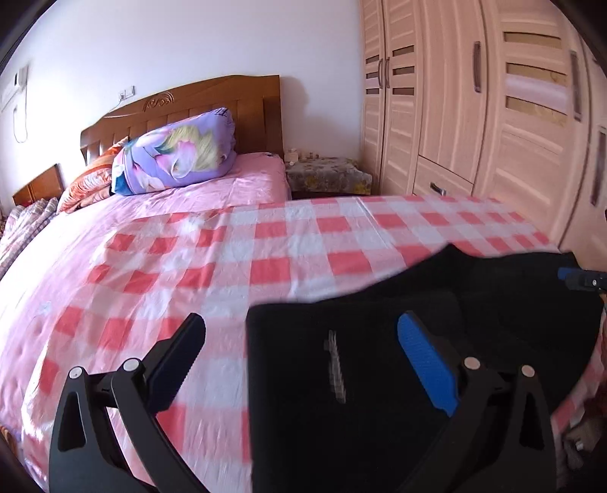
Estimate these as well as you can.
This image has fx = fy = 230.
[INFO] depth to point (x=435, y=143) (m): 0.851
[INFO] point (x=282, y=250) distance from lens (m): 0.369
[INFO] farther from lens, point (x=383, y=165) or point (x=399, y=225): point (x=383, y=165)
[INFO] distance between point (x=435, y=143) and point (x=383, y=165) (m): 0.559
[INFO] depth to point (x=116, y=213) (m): 0.824
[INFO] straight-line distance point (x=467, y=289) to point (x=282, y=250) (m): 0.288
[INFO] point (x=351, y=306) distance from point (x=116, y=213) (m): 1.113
